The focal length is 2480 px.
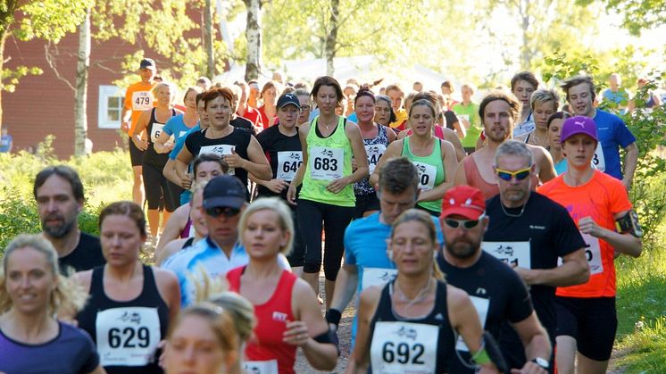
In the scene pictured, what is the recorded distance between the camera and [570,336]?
15.5 m

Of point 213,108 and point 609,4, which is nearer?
point 213,108

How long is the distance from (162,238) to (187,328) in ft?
26.3

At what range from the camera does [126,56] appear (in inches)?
2662

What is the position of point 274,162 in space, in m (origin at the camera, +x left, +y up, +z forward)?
(0.56, 0.24, 23.73)

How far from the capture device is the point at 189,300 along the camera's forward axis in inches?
474

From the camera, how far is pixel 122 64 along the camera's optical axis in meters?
68.1

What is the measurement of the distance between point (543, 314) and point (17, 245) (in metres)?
4.14

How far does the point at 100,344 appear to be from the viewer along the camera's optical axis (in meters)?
11.8

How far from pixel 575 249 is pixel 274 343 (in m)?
2.90

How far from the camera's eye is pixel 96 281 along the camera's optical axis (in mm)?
11789

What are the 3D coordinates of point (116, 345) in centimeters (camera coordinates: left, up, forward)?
(103, -75, 1175)

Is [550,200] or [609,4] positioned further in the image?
[609,4]

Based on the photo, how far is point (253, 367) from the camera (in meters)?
11.4

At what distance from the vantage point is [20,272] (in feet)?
34.6

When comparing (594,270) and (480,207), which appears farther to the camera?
(594,270)

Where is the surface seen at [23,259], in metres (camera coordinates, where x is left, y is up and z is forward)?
(1.32, -0.31, 10.61)

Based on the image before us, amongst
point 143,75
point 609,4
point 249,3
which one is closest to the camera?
point 143,75

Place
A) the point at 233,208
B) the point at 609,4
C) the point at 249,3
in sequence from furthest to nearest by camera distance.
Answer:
the point at 609,4 → the point at 249,3 → the point at 233,208

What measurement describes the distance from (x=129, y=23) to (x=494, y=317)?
196ft

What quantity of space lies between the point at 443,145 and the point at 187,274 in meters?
9.31

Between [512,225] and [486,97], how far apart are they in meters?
4.07

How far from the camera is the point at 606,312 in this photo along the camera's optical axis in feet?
51.6
